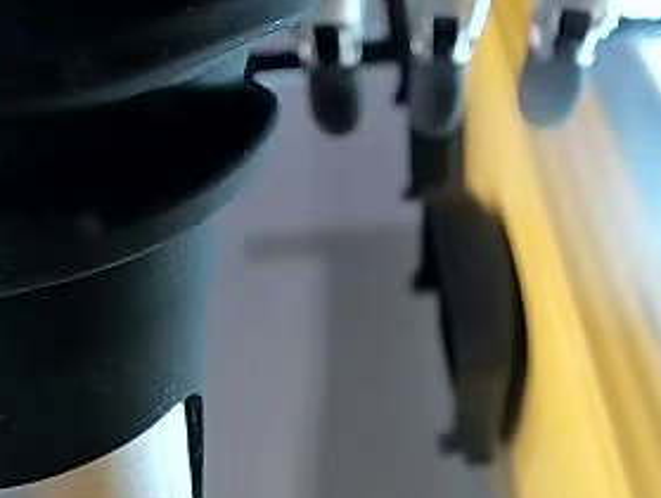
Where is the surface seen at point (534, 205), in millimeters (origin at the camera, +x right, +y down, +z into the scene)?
(112, -25, 392)

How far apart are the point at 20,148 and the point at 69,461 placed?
0.105 feet

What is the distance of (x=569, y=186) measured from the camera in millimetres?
385

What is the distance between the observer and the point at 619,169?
1.282 ft

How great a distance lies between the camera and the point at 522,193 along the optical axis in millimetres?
407

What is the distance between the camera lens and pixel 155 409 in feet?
0.248

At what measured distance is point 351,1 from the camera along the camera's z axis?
14.6 centimetres

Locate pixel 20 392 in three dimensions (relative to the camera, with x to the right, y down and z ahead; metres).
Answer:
(-0.028, 0.013, 0.065)

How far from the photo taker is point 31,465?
7.0cm

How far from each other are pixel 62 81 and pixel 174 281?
2.4 centimetres

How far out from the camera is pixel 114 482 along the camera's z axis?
0.245ft

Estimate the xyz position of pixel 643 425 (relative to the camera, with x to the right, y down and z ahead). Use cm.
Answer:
(13.2, 7.4, 30.8)

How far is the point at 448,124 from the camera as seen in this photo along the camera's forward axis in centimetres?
18.4

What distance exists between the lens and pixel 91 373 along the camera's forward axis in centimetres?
6.7

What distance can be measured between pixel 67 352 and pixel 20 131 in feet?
0.069
